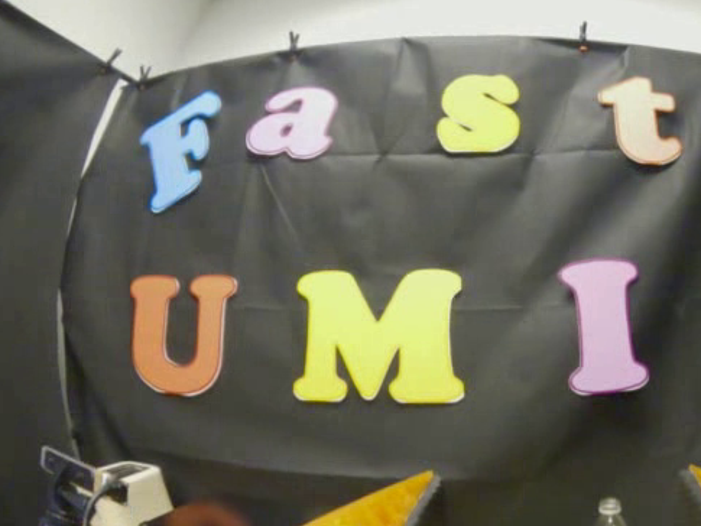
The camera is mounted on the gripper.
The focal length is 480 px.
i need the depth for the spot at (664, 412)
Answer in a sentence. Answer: From the viewpoint of this photo, the spot at (664, 412) is 73.4 cm away.
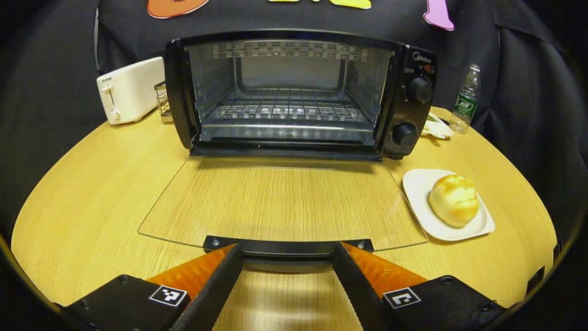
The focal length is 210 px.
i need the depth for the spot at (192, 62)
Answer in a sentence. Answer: From the viewpoint of this photo, the spot at (192, 62) is 19.6 cm away.
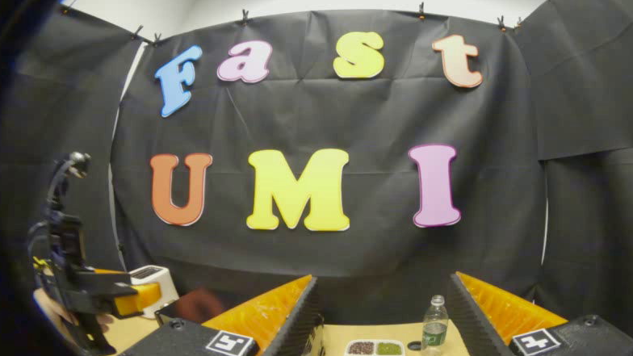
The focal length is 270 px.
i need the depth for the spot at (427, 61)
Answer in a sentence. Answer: From the viewpoint of this photo, the spot at (427, 61) is 88.9 cm away.
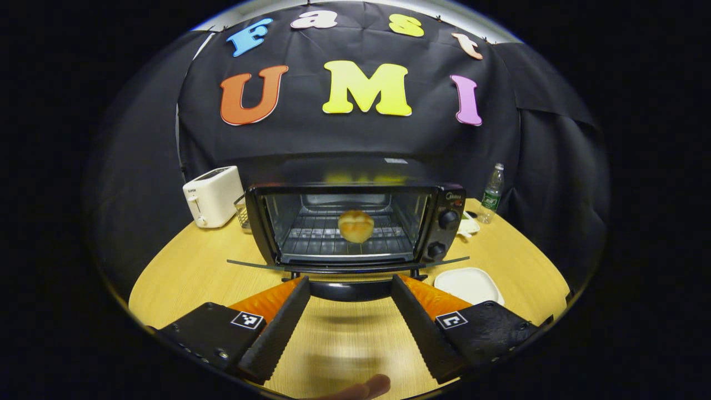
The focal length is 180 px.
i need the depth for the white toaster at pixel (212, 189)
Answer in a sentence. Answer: From the viewpoint of this photo, the white toaster at pixel (212, 189) is 35.5 cm away.
